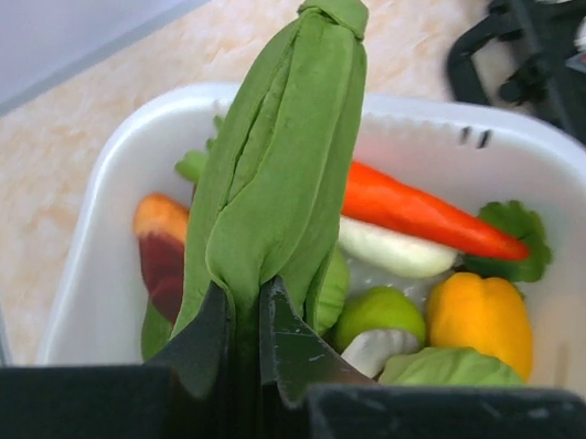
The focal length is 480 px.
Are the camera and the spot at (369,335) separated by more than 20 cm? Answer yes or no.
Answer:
Yes.
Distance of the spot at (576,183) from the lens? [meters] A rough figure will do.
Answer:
0.28 m.
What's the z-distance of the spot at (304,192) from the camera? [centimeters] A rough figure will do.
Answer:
13 cm.
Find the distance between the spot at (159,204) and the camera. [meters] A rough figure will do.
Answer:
0.37 m.
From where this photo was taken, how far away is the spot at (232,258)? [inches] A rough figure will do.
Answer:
5 in.
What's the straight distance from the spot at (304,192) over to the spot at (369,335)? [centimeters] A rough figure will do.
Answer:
22 cm.
